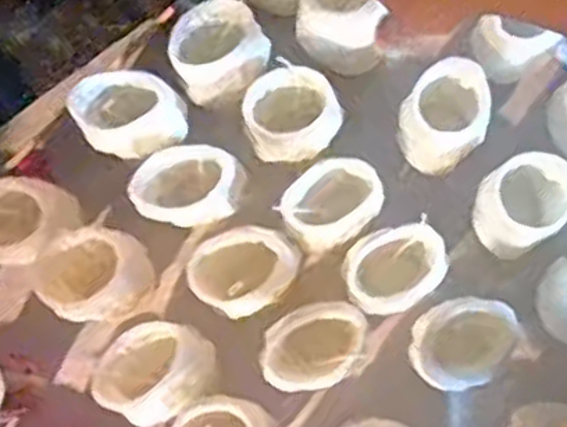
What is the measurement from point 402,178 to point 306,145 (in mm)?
120

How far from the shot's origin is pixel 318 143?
0.691 m

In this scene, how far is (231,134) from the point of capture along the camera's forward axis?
755 millimetres

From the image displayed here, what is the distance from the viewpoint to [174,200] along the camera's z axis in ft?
2.361

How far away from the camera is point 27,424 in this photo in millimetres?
726

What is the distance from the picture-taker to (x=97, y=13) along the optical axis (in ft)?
2.522

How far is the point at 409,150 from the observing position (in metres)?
0.676

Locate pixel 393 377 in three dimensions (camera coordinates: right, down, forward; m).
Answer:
(0.091, 0.134, 0.722)

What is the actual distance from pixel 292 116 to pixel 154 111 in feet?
0.360

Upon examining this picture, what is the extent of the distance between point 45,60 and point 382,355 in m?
0.383

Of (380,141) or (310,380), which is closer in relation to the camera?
(310,380)

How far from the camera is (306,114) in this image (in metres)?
0.719

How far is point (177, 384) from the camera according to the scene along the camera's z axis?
2.109ft

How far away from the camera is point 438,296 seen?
713 millimetres

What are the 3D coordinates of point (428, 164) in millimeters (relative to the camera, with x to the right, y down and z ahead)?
(113, -38, 677)

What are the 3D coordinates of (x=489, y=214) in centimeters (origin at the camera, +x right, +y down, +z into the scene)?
(15.3, 0.1, 64.1)

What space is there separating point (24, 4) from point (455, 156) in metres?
0.385

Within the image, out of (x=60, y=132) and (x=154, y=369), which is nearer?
(x=154, y=369)

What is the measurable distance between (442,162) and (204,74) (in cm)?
19.7

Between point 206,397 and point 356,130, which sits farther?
point 356,130
